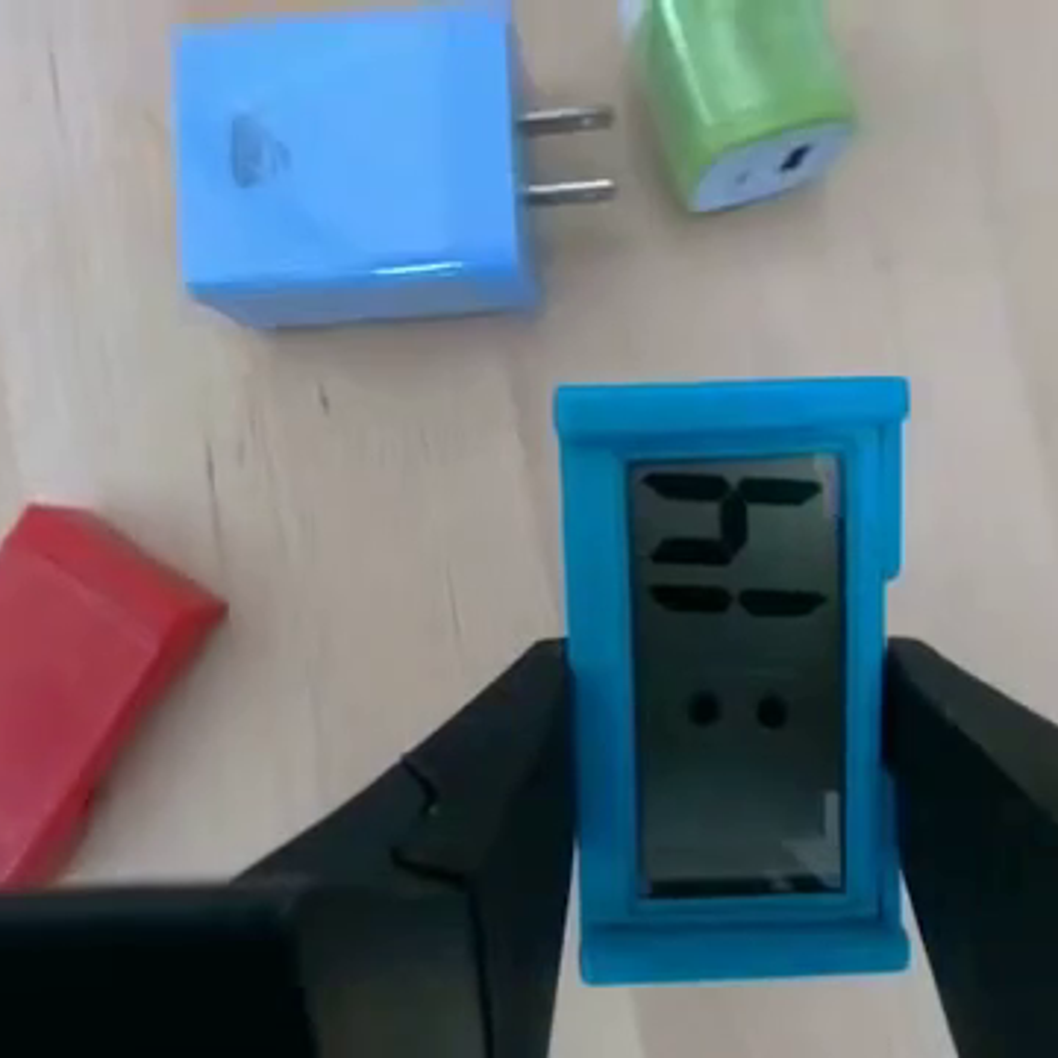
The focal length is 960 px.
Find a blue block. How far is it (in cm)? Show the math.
Pixel: (348, 151)
Opposite edges: (176, 181), (522, 154)
Apparent size = √((522 - 176)² + (181 - 154)²) = 347 px
True size ≈ 5.6 cm
Depth = focal length · true size / apparent size = 960 · 5.6 / 347 = 15.5 cm
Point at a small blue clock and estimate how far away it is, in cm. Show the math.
Pixel: (727, 474)
Opposite edges: (731, 382), (747, 978)
Apparent size = √((747 - 731)² + (978 - 382)²) = 596 px
True size ≈ 5.8 cm
Depth = focal length · true size / apparent size = 960 · 5.8 / 596 = 9.3 cm
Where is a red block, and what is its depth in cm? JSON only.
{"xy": [80, 627], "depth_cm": 16.0}
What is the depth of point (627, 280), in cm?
17.7
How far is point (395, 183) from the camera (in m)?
0.15
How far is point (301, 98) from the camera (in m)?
0.15
